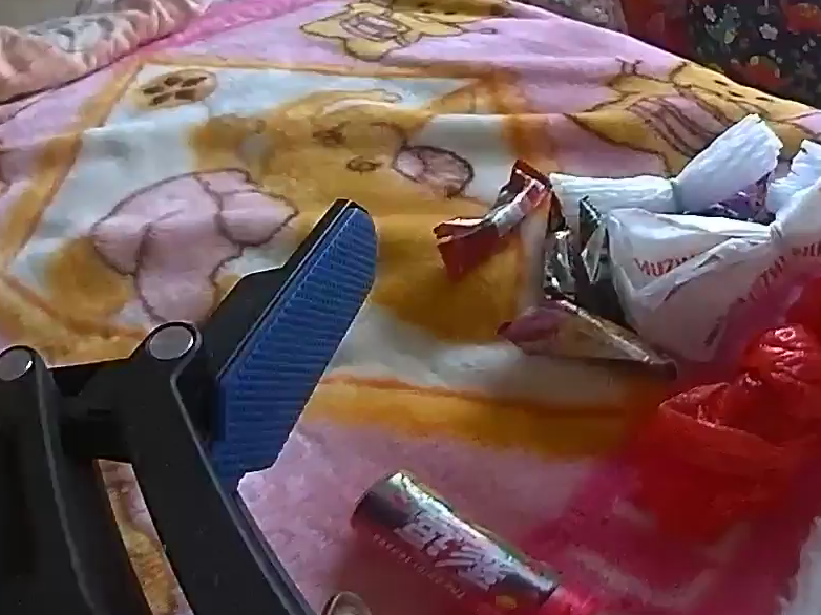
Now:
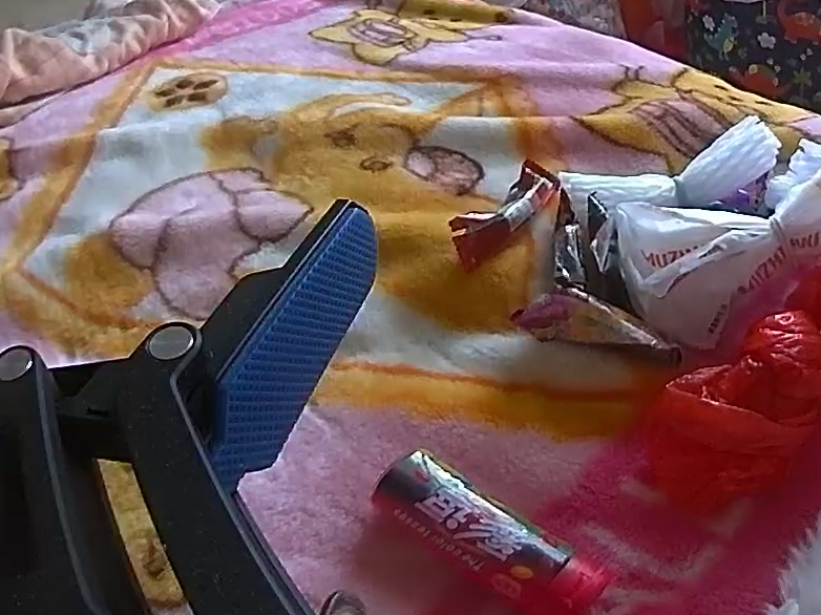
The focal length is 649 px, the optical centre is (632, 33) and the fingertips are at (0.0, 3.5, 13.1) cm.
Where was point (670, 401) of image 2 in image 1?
[664, 421]
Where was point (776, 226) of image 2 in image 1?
[777, 233]
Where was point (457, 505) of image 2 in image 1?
[438, 532]
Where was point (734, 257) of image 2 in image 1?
[732, 267]
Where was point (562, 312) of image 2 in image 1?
[551, 325]
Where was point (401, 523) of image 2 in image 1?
[381, 548]
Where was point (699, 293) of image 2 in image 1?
[696, 304]
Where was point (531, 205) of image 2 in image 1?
[521, 209]
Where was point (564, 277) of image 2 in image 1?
[553, 287]
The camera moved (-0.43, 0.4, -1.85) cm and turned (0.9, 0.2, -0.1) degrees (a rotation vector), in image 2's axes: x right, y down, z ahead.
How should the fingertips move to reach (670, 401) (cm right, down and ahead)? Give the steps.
Match in image 1: (664, 421)
Lens distortion: too large to triangulate
Depth ~ 23.7 cm
Right of the camera ~ 1.6 cm
Down from the camera ~ 15.2 cm
From the fingertips = (right, down, depth) - fingertips = (1.6, 15.2, 23.7) - (0.0, 3.5, 13.1) = (1.6, 11.7, 10.6) cm
Between the fingers? no
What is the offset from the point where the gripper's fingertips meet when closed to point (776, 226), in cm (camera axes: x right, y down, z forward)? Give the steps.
Match in image 1: (777, 233)
Lens distortion: too large to triangulate
Depth ~ 31.1 cm
Right of the camera ~ 7.3 cm
Down from the camera ~ 9.7 cm
From the fingertips = (right, down, depth) - fingertips = (7.3, 9.7, 31.1) - (0.0, 3.5, 13.1) = (7.3, 6.2, 18.0) cm
Between the fingers? no
